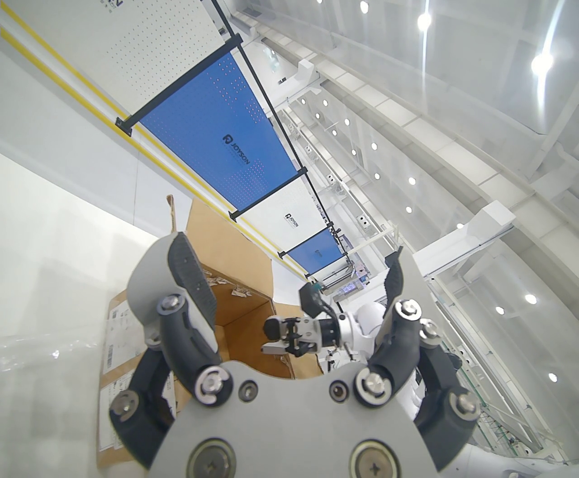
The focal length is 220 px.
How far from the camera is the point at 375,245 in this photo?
21.672 feet

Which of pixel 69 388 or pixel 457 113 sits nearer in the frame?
pixel 69 388

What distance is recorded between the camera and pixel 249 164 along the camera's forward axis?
234.0cm

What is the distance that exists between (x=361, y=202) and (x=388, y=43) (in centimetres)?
409.3

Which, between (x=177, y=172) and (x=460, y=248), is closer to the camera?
(x=177, y=172)

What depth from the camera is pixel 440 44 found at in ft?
12.804

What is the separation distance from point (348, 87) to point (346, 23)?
1.584 m

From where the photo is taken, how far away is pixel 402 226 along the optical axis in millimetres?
6540

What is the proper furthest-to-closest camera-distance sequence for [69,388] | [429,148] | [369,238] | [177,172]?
[369,238]
[429,148]
[177,172]
[69,388]

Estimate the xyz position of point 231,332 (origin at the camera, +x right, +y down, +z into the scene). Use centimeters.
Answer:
(-16.2, 24.6, 56.8)

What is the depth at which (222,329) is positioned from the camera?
0.572 m

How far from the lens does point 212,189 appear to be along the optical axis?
2.456m

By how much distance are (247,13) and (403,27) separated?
5390mm

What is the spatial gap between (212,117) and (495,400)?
8449 mm

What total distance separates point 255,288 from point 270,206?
247.7cm

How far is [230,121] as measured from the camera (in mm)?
1968

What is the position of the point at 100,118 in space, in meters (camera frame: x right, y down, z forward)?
(-1.455, -0.910, 1.530)

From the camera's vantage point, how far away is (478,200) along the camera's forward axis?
15.310 feet

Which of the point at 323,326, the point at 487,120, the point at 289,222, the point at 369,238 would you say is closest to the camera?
the point at 323,326

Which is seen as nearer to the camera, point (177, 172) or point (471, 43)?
point (177, 172)

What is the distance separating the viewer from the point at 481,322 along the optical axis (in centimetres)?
553.5

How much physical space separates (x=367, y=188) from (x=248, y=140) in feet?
19.315

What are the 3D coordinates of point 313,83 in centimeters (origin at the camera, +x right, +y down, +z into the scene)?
(67.9, -527.8, 713.4)
